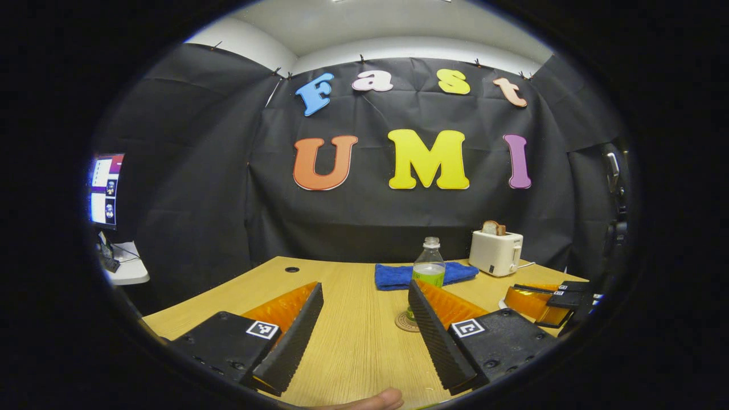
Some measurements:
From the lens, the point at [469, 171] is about 63.1 cm away.
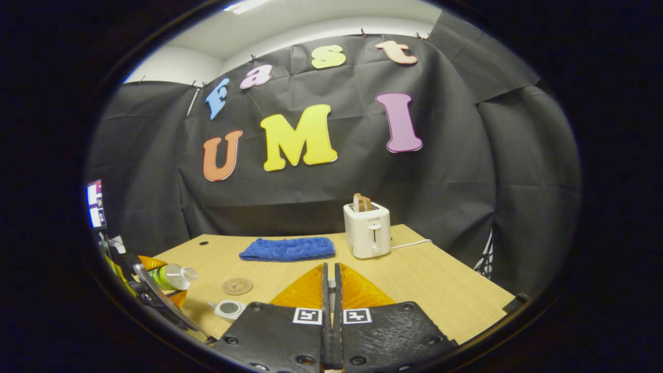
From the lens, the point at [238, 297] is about 31.1 cm away.
